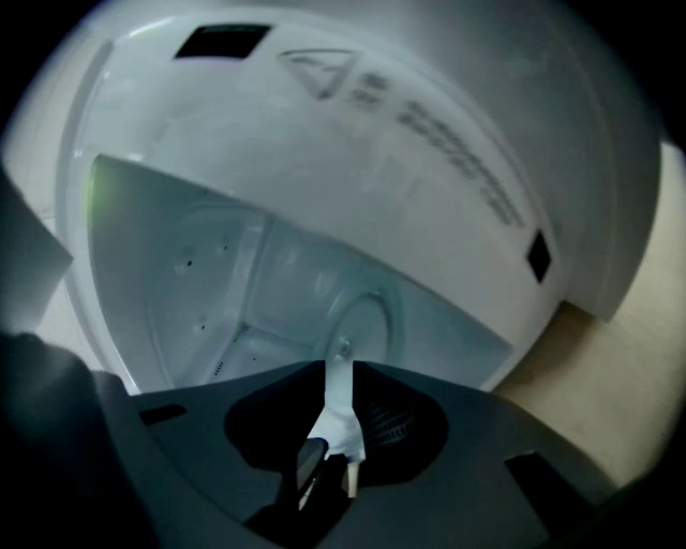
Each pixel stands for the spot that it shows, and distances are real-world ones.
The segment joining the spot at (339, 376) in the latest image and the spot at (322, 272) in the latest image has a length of 16 centimeters.
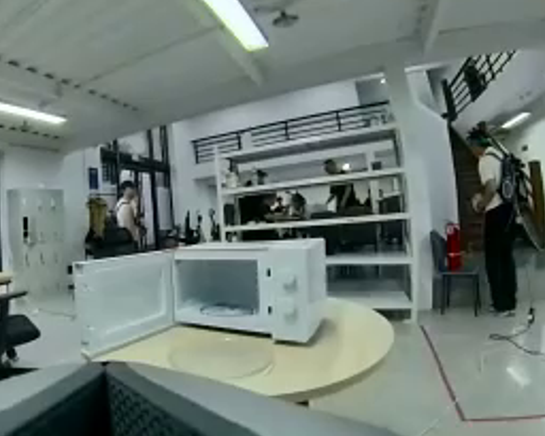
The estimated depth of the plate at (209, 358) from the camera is 77 centimeters.
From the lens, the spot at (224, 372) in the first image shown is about 21 centimeters away.
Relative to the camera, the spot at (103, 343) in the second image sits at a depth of 73 centimeters.
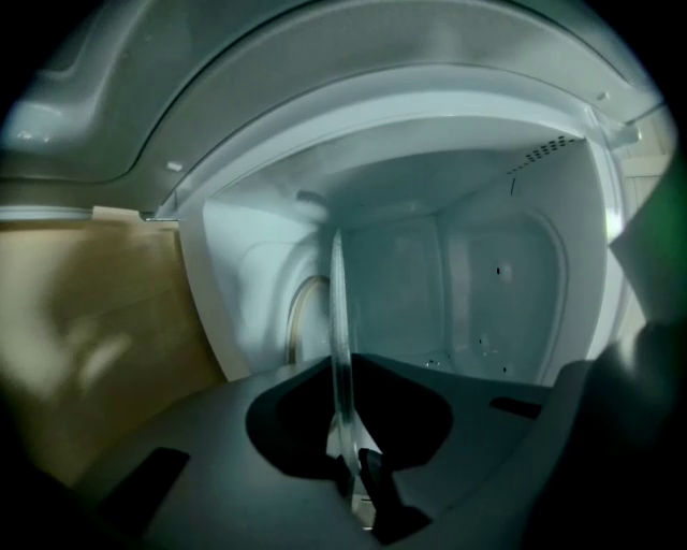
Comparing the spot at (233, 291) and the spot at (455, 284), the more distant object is the spot at (455, 284).
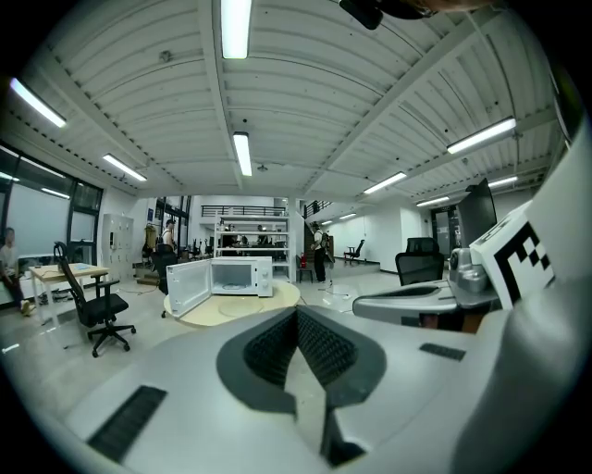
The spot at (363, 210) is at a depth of 545 centimeters.
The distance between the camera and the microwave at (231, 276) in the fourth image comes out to 109 centimeters.
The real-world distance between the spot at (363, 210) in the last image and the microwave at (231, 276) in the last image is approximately 570 centimeters.
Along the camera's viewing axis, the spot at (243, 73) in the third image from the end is 396 centimeters out.
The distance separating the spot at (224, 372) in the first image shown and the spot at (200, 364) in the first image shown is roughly 6 centimeters.
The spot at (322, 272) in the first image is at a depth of 27 centimeters.
